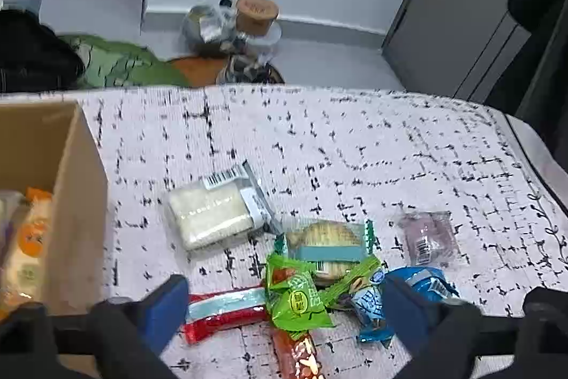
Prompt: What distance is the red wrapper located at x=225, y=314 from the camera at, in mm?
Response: 238 mm

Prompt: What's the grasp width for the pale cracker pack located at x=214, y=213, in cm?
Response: 6.8 cm

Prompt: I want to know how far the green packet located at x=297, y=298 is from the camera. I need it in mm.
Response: 227 mm

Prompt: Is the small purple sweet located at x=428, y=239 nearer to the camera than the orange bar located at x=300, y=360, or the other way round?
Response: the orange bar

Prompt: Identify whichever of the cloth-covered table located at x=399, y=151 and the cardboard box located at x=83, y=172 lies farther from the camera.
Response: the cloth-covered table

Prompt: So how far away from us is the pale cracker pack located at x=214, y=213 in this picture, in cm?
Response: 27.2 cm

